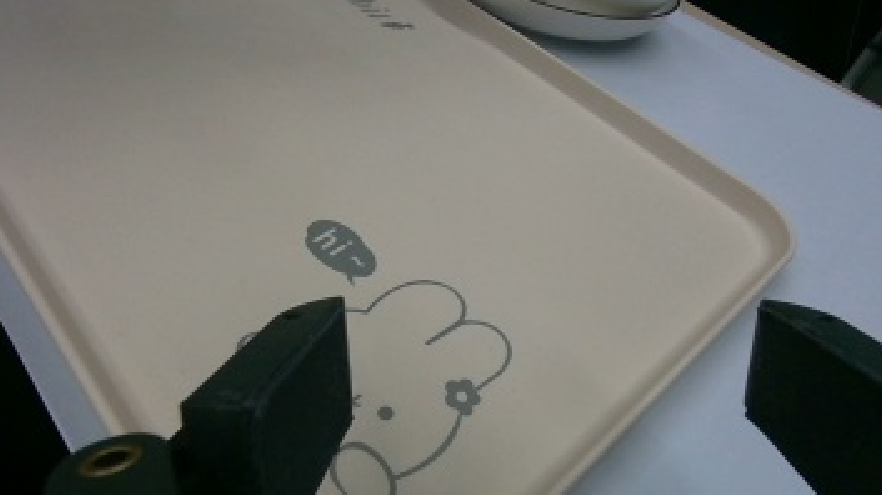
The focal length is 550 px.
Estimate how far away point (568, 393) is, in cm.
17.8
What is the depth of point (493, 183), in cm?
24.3
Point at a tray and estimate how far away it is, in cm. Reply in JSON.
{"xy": [253, 153], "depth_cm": 22.3}
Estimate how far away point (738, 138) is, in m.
0.33
